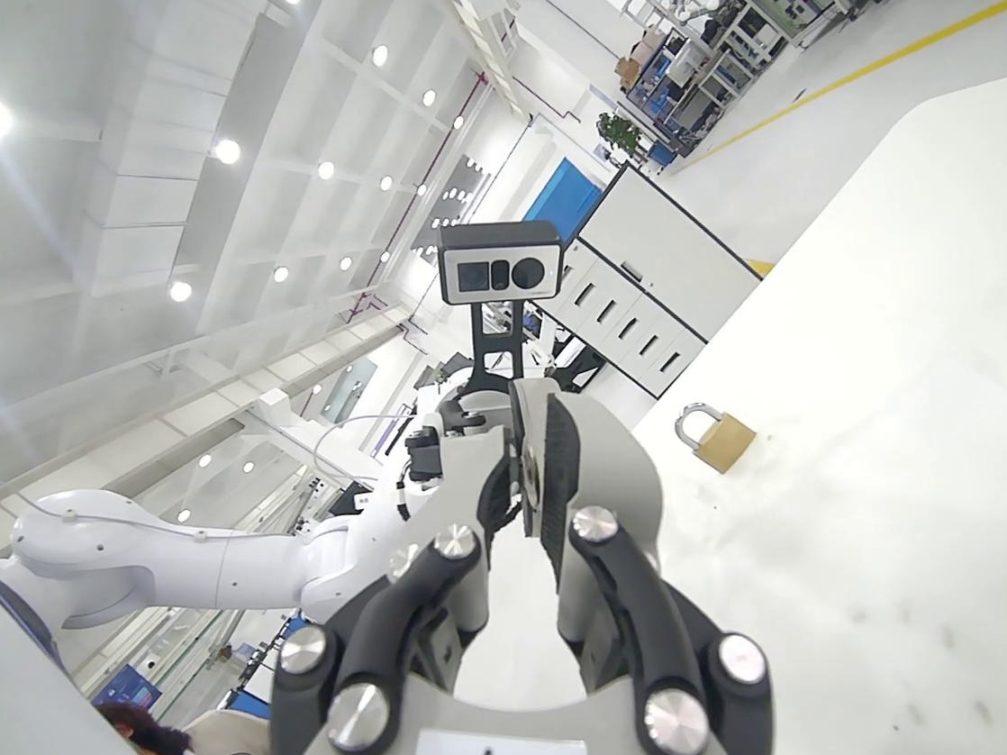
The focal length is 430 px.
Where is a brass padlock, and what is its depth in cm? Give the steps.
Location: (723, 445)
Edge pixels: (697, 456), (726, 413)
Apparent span = sqrt((726 - 697)**2 + (456 - 413)**2) = 52 px
Physical span ~ 4.0 cm
Depth = focal length * physical span / apparent span = 430 * 4.0 / 52 = 33.1 cm
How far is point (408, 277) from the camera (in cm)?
545.0
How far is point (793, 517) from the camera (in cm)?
26.1
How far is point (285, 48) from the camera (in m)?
2.769
